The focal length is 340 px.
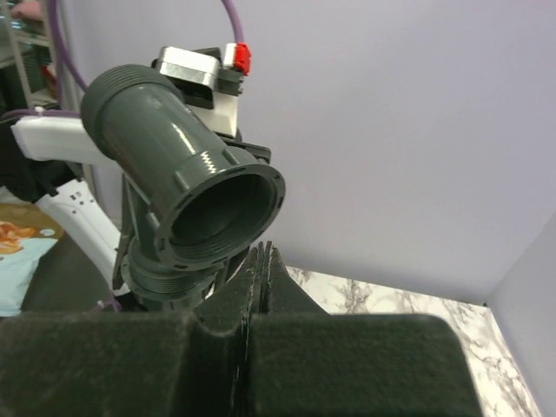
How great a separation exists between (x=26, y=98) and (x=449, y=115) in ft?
8.635

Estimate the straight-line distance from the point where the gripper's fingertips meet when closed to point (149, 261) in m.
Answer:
0.112

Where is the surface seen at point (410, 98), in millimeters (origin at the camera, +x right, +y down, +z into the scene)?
(243, -208, 632)

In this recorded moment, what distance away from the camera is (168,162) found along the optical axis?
0.155 meters

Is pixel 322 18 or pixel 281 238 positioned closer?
pixel 322 18

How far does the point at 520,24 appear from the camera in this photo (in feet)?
1.798

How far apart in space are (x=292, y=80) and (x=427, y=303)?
24.36 inches

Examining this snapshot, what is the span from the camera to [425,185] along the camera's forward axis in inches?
28.72

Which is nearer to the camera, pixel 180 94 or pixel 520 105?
pixel 180 94

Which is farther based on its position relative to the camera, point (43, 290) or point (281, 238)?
point (281, 238)

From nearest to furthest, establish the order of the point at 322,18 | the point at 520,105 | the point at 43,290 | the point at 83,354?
the point at 83,354 < the point at 322,18 < the point at 520,105 < the point at 43,290

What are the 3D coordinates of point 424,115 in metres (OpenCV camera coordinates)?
(0.274, -0.181, 0.646)

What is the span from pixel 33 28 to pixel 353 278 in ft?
7.597

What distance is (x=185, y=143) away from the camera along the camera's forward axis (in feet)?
0.520

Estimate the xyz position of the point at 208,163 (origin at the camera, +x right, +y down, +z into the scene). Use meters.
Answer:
(-0.031, -0.020, 0.145)

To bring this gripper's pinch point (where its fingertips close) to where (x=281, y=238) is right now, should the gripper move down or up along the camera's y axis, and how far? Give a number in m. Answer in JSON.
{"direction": "down", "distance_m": 0.051}

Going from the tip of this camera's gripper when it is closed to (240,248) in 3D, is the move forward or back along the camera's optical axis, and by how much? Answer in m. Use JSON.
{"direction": "forward", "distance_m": 0.041}

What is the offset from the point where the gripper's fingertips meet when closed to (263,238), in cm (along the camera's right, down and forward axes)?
(-3.6, 5.2, 71.8)

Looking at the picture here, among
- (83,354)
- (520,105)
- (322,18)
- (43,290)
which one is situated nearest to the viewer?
(83,354)

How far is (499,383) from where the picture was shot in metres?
0.696

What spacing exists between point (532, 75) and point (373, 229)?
42.0 cm

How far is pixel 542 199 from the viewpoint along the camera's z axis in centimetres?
71.5

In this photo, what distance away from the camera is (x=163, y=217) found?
14.2 centimetres

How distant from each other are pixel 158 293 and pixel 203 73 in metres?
0.155

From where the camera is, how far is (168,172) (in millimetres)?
152

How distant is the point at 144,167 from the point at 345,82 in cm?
54.6

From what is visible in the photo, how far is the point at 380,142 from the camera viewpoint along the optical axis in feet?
2.257
